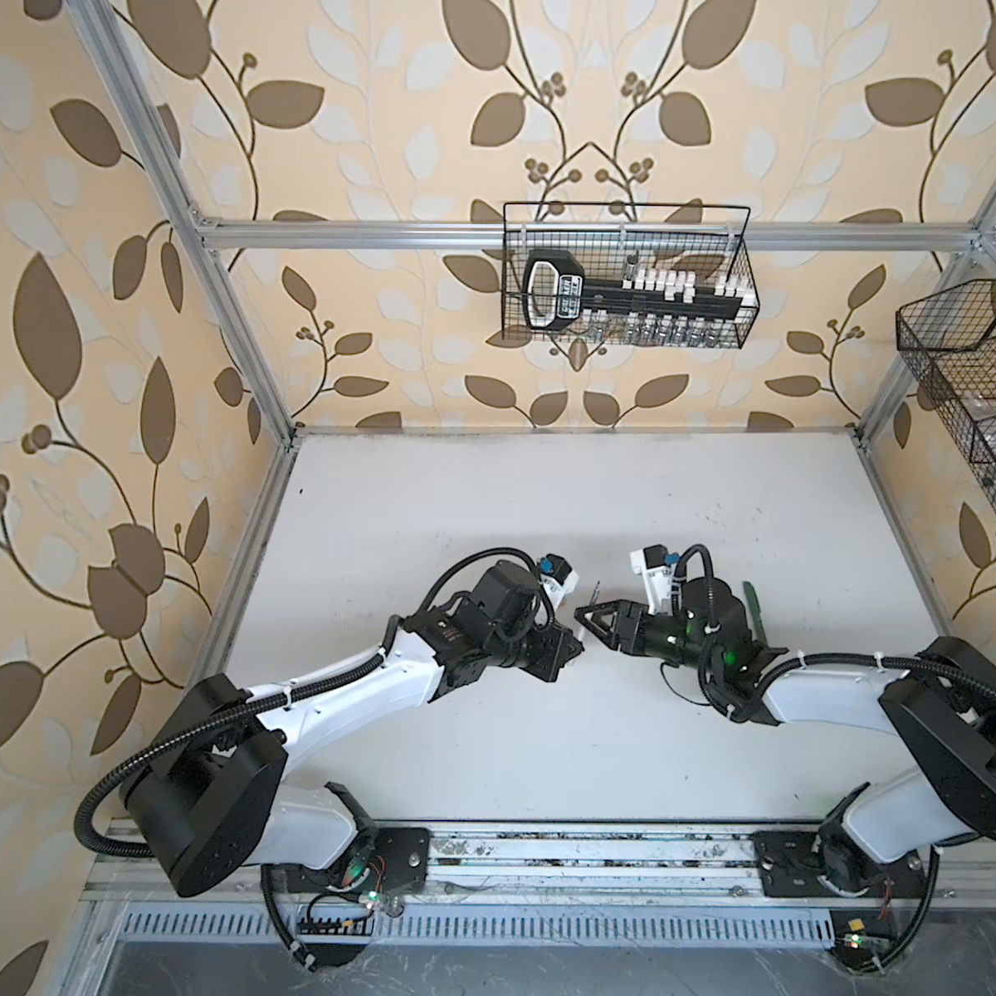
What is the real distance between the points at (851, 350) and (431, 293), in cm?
75.5
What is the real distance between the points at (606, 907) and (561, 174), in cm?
96.2
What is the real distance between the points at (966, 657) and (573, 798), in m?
0.507
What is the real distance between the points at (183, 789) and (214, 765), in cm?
3.6
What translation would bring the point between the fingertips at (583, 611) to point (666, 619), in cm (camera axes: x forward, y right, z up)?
-7.4, 9.9, 0.4
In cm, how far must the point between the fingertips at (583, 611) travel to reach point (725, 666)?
21.9
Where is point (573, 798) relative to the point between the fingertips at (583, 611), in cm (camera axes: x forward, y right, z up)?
-5.1, -1.8, -23.6
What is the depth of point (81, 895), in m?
0.737
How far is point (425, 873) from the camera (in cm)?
74.5
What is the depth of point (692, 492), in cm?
112.9
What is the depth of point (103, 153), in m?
0.786
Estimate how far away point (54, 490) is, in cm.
68.9
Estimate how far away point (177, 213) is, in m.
0.894
